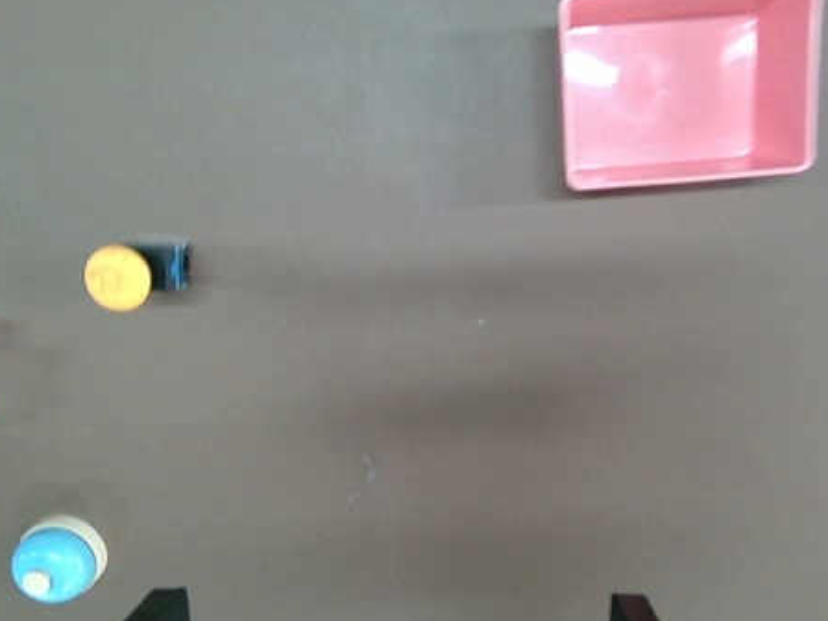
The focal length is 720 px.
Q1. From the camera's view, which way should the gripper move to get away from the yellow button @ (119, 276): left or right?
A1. right

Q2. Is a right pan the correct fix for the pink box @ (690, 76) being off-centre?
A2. yes

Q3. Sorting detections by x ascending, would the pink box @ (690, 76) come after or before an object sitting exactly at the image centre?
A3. after

